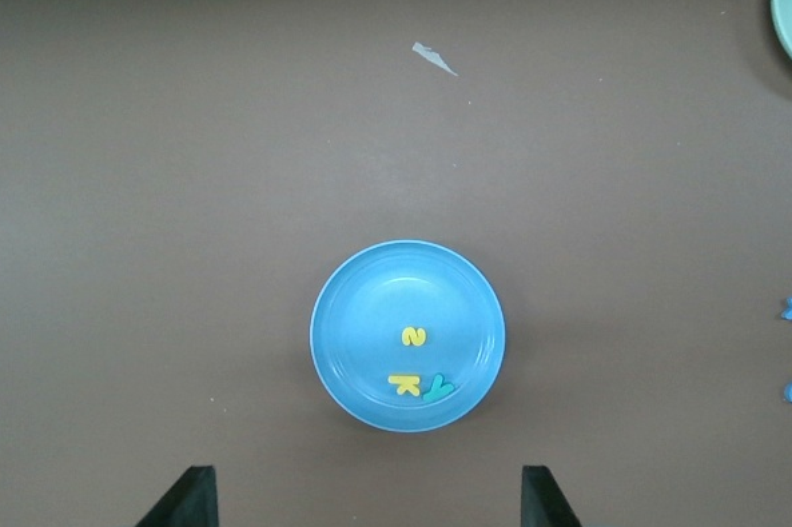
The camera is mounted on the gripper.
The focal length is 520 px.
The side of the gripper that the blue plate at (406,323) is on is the right.
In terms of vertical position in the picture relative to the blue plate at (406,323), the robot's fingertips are further down.
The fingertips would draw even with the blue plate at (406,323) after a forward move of 37.8 centimeters.
